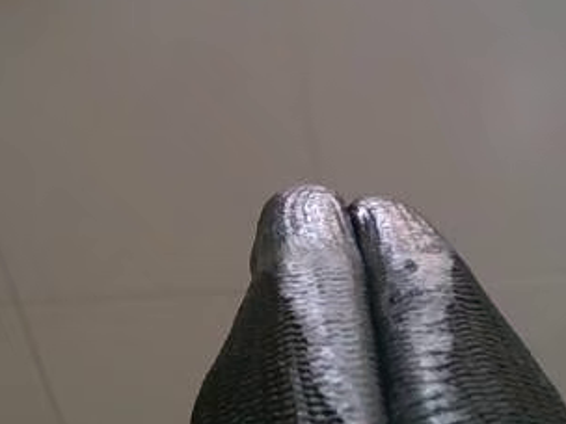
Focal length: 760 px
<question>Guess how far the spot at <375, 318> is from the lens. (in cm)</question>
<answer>Estimated at 7.0 cm.</answer>
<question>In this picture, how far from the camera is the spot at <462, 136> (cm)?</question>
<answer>Somewhere near 35.5 cm.</answer>
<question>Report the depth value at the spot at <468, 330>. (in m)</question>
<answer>I'd say 0.067 m.</answer>
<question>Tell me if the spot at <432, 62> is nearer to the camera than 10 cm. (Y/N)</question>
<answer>N</answer>
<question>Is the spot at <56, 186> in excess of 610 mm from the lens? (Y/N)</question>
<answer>N</answer>
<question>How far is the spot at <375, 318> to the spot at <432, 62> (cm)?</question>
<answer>Looks like 28.6 cm.</answer>
